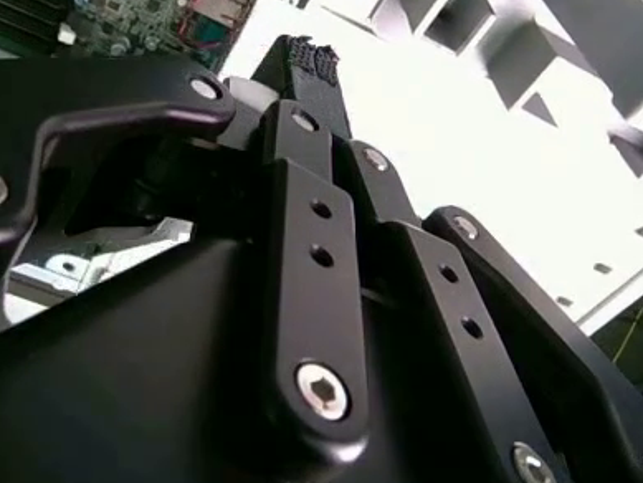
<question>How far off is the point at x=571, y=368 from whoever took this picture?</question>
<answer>11.1 centimeters</answer>
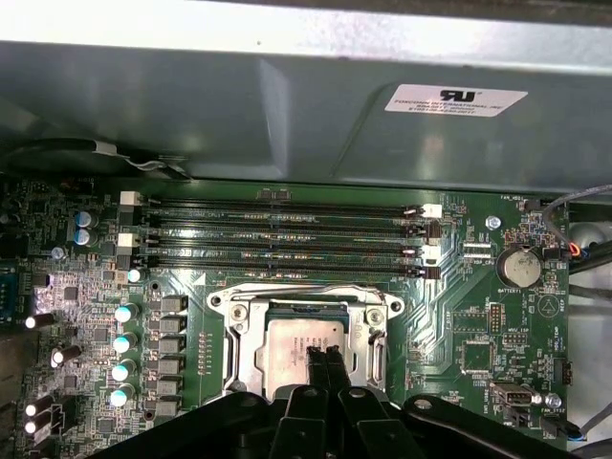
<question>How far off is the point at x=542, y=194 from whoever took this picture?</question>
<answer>20.7 centimeters</answer>
